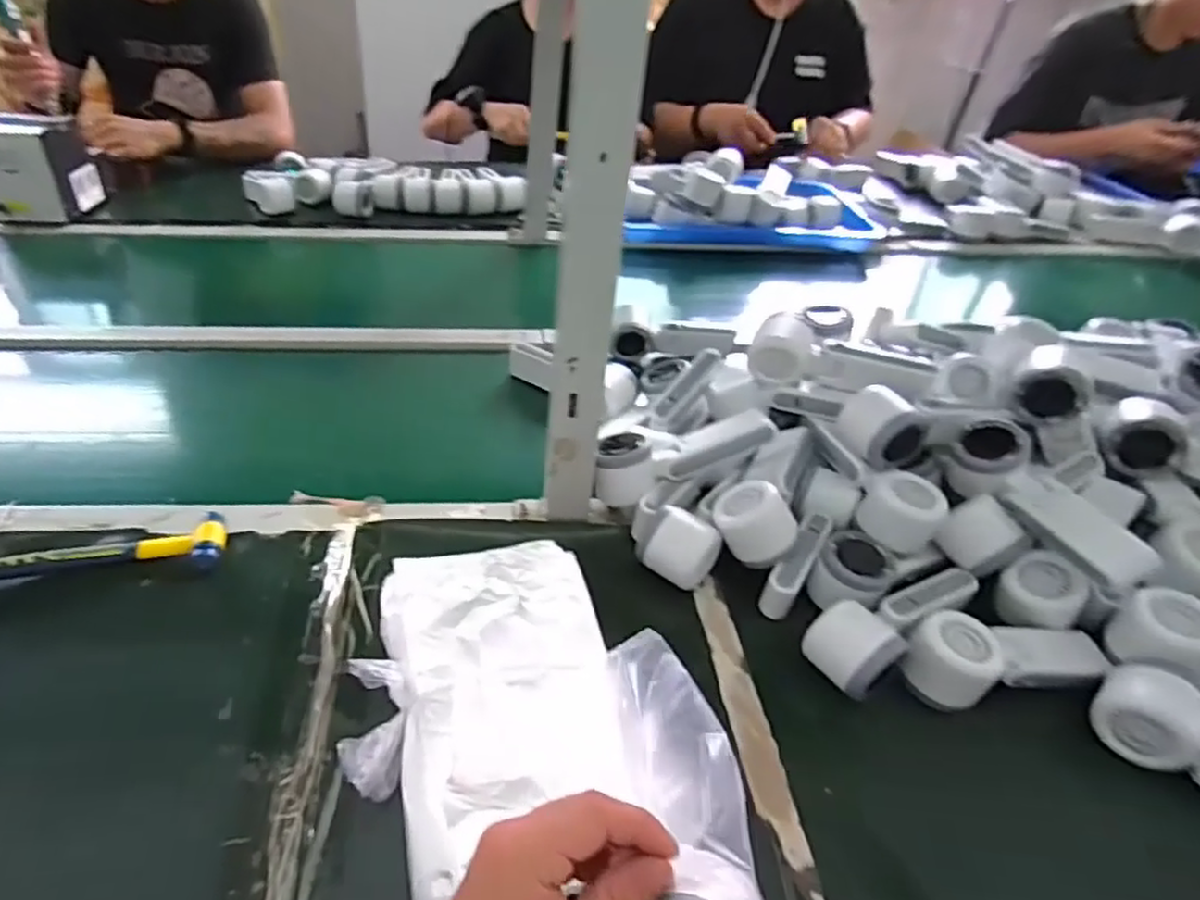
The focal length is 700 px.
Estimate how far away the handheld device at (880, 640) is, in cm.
55.6
